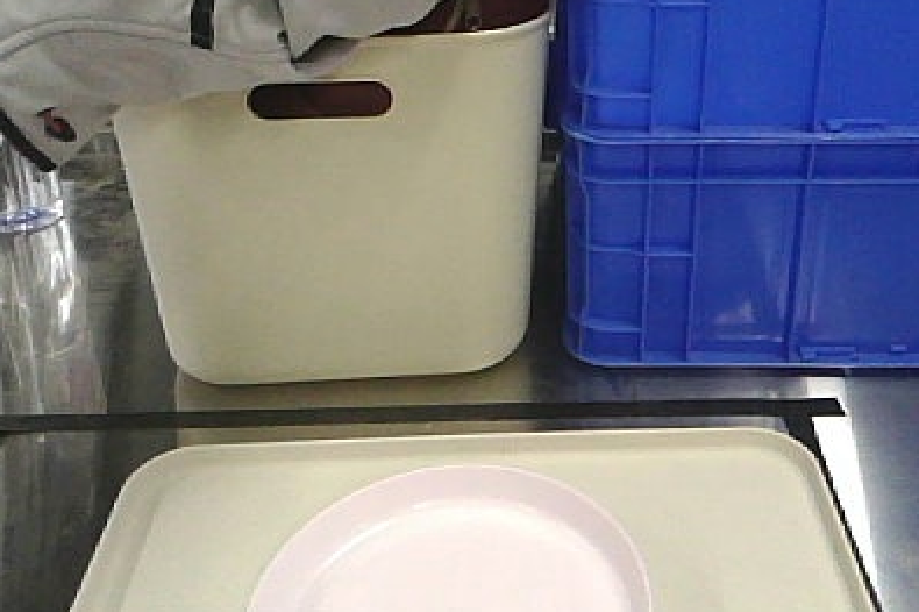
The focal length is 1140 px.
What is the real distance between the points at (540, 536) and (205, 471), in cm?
19.8
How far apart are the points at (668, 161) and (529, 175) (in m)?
0.082
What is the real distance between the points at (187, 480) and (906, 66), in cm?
46.5
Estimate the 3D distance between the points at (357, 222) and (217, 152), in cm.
8.7
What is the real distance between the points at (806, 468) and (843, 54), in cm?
23.1
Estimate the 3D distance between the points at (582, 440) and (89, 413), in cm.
30.2
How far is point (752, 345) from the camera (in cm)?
72.2
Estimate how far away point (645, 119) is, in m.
0.655
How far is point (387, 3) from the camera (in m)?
0.534
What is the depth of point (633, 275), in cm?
70.3
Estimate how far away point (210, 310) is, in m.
0.677
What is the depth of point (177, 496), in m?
0.629
